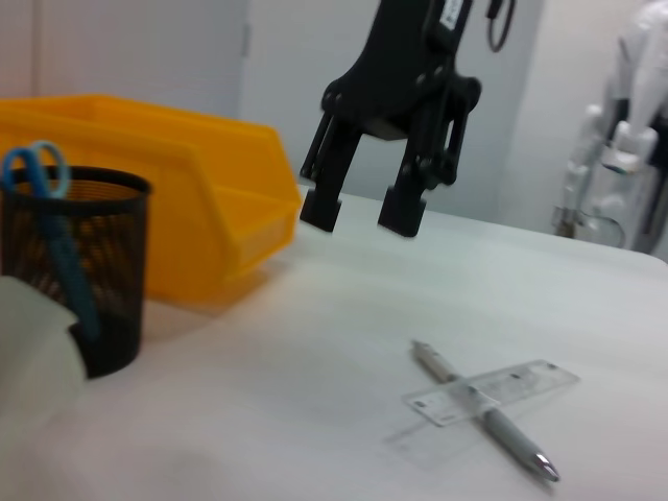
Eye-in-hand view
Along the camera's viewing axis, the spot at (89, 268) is 34 cm out.
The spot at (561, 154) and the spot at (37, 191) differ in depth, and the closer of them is the spot at (37, 191).
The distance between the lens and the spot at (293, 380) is 39 cm.
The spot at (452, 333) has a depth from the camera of 49 cm.
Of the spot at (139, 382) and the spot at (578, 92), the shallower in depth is the spot at (139, 382).
